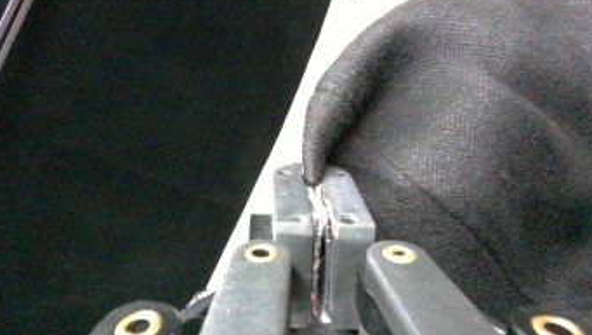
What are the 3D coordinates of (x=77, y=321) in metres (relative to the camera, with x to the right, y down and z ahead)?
(-0.738, 0.521, 1.222)

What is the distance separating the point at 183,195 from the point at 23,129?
1.687 feet

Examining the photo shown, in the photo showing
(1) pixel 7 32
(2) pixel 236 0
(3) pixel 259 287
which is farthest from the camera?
(2) pixel 236 0

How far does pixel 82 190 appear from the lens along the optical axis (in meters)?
1.107

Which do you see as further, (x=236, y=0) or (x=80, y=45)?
(x=236, y=0)

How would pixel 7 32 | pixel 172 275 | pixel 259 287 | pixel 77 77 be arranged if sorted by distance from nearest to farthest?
pixel 259 287, pixel 7 32, pixel 77 77, pixel 172 275

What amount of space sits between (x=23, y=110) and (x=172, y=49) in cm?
44.4

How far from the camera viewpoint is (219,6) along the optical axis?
119.0 centimetres

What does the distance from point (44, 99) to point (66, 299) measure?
2.124ft

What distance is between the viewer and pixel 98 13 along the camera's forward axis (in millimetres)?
999

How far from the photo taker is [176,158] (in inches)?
49.21

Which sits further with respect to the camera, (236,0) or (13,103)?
(236,0)

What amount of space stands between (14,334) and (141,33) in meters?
1.007

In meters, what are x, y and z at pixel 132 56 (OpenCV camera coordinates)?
(-0.479, -0.326, 1.080)

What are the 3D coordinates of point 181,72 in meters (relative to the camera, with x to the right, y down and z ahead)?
(-0.364, -0.302, 1.176)

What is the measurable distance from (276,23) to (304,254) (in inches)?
53.39

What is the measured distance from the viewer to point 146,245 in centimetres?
128.0

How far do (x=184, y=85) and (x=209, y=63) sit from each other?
4.34 inches

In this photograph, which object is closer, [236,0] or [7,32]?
[7,32]

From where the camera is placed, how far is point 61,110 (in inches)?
39.90

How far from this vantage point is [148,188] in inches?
48.15

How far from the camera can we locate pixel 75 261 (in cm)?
115.6

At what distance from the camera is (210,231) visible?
1413mm
